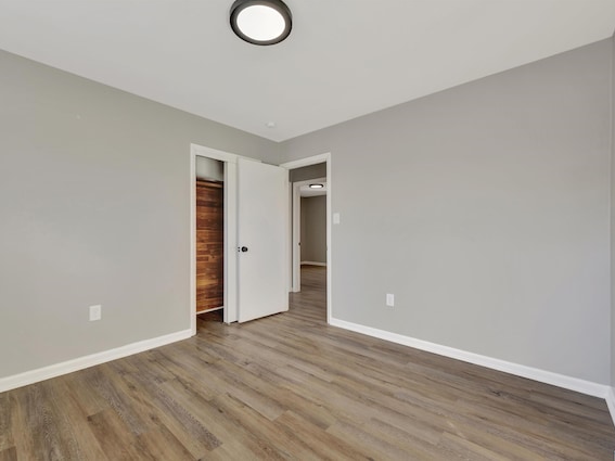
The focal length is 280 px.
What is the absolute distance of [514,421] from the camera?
1.76m

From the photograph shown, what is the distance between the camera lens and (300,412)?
1.78m

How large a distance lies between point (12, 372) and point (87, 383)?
1.69ft

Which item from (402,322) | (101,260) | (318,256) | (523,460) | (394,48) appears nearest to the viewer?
(523,460)

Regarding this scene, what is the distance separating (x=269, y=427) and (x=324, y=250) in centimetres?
773

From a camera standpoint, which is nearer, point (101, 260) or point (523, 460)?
point (523, 460)

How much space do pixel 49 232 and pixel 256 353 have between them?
6.51 ft

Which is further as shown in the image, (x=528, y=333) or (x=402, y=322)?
(x=402, y=322)

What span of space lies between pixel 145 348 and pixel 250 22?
286 centimetres

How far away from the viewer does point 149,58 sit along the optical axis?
2.10 meters

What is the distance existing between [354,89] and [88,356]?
10.9 ft

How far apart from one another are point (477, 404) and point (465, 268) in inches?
41.9

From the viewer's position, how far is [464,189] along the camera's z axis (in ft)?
8.42

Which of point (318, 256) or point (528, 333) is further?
point (318, 256)

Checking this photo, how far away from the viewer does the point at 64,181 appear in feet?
7.26

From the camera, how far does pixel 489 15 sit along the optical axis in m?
1.77

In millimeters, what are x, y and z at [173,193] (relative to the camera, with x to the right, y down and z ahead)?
(-1414, -388, 2899)

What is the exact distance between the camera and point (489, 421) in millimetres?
1753

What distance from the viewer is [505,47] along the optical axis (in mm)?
2074

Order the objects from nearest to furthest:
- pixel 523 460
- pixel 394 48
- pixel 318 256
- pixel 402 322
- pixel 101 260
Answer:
pixel 523 460, pixel 394 48, pixel 101 260, pixel 402 322, pixel 318 256

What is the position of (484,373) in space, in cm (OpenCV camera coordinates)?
(140, 114, 233)

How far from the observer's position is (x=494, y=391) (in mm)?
2078

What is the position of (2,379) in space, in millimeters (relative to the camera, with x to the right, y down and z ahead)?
(-2182, 1061, 1927)
